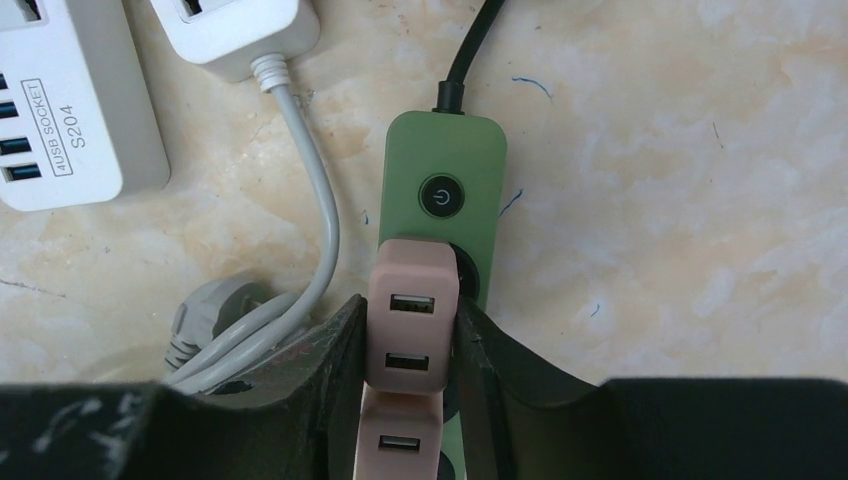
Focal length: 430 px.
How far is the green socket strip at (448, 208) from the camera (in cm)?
16.4
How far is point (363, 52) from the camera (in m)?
0.181
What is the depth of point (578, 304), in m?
0.205
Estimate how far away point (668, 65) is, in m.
0.184
